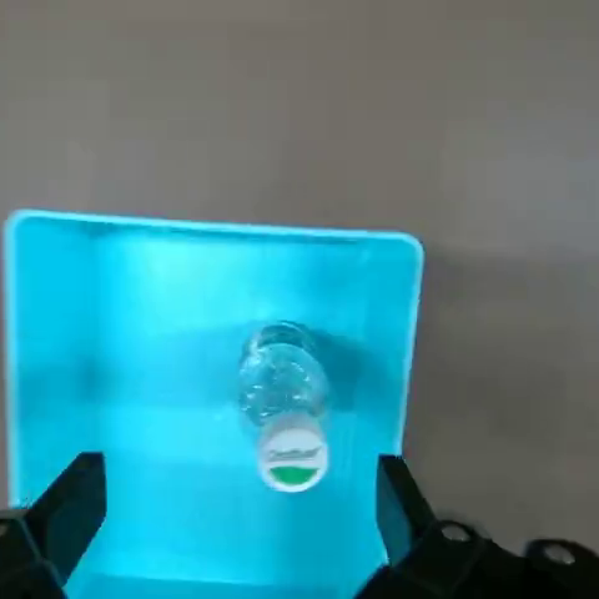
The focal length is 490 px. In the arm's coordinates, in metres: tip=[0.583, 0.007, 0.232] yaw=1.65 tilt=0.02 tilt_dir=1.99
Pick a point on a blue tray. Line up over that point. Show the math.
Blue tray: at (132, 312)
Going straight down, the gripper lands at: (257, 344)
Error right in the picture: about -0.101 m
Error up in the picture: about 0.019 m
Picture right, in the arm's axes = (cos(yaw), sin(yaw)) = (cos(1.65), sin(1.65)) = (-0.079, 0.997)
Picture up, in the arm's axes = (-sin(yaw), cos(yaw)) = (-0.997, -0.079)
Move = error right * picture right + error up * picture up = -0.101 * (-0.079, 0.997) + 0.019 * (-0.997, -0.079) = (-0.011, -0.102) m
Target = tip + move = (0.583, 0.007) + (-0.011, -0.102) = (0.572, -0.095) m
Distance to move = sqrt((-0.011)^2 + (-0.102)^2) = 0.103 m
Lined up already (within 0.02 m)? 0.103 >= 0.02, so no
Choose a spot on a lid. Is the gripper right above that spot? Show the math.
Lid: at (293, 448)
Going straight down, the gripper lands at: (257, 344)
Error right in the picture: about 0.019 m
Error up in the picture: about -0.019 m
Picture right, in the arm's axes = (cos(yaw), sin(yaw)) = (cos(1.65), sin(1.65)) = (-0.079, 0.997)
Picture up, in the arm's axes = (-sin(yaw), cos(yaw)) = (-0.997, -0.079)
Move = error right * picture right + error up * picture up = 0.019 * (-0.079, 0.997) + (-0.019) * (-0.997, -0.079) = (0.017, 0.020) m
Target = tip + move = (0.583, 0.007) + (0.017, 0.020) = (0.600, 0.027) m
Distance to move = sqrt(0.017^2 + 0.020^2) = 0.026 m
Lined up (within 0.02 m)? 0.026 >= 0.02, so no
